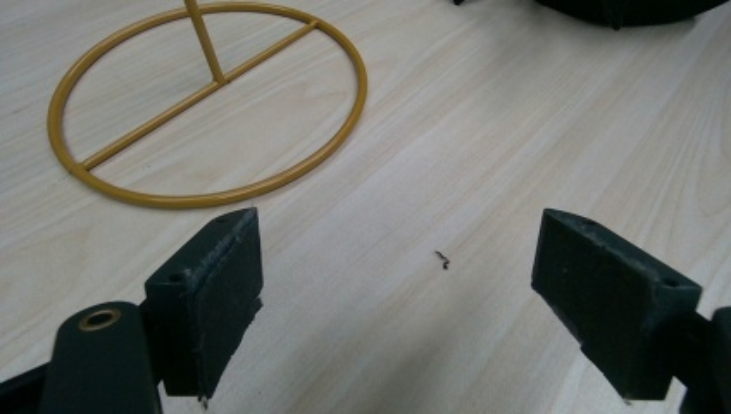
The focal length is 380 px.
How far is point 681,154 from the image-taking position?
18.4cm

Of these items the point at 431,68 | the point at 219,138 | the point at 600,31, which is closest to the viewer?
the point at 219,138

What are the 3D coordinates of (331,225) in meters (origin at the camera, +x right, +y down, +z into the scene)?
(-0.014, 0.007, 0.157)

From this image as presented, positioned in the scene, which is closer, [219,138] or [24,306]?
[24,306]

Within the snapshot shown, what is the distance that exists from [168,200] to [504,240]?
0.466 ft

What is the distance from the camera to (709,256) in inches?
6.02

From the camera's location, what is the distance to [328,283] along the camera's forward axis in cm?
14.3

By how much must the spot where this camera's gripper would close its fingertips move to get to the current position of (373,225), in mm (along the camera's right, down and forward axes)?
(-6, 0, 44)

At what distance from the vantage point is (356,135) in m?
0.185

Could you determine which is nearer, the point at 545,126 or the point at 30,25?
the point at 545,126

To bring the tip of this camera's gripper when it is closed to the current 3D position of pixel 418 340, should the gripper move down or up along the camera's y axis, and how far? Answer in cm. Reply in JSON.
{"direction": "down", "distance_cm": 4.0}

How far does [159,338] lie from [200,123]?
145 millimetres

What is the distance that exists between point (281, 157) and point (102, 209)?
79 millimetres

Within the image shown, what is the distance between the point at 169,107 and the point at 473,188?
0.158m

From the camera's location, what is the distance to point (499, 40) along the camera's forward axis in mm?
233

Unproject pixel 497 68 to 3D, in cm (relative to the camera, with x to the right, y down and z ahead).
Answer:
(7.7, -8.1, 21.8)

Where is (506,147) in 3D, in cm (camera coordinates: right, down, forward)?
(6.9, -2.9, 18.3)

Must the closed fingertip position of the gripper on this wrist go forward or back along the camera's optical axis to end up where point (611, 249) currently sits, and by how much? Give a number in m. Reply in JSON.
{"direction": "back", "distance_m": 0.040}

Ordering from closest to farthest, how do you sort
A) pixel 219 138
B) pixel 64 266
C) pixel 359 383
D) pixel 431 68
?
pixel 359 383 → pixel 64 266 → pixel 219 138 → pixel 431 68

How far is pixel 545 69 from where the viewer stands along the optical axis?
0.716 ft

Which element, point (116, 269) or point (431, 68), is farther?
point (431, 68)

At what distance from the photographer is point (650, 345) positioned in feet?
0.215

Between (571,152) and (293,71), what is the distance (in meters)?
0.152

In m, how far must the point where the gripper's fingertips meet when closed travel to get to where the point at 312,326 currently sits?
0.050

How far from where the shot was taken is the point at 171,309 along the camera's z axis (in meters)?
0.065

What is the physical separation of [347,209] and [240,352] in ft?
0.226

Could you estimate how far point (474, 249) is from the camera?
15.2cm
